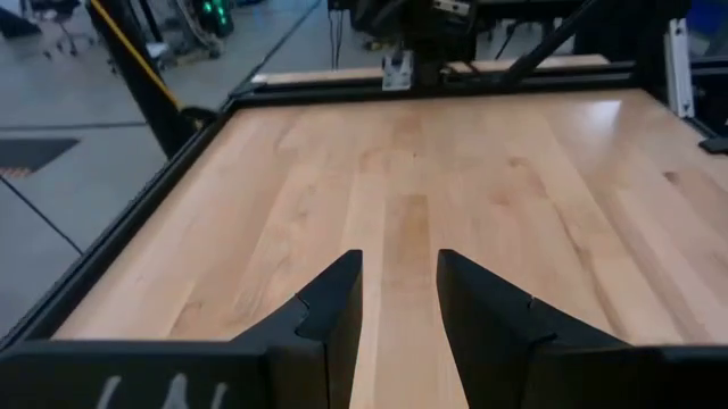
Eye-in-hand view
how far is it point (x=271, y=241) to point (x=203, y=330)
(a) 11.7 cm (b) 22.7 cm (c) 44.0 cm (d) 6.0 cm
(a) 11.7 cm

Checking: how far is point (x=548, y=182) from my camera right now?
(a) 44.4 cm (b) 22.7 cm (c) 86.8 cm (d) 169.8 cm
(a) 44.4 cm

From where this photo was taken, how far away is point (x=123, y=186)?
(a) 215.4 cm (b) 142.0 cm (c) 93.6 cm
(a) 215.4 cm

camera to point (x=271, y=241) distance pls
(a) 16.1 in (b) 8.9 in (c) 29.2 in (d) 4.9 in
(a) 16.1 in

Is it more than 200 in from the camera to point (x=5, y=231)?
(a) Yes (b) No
(b) No

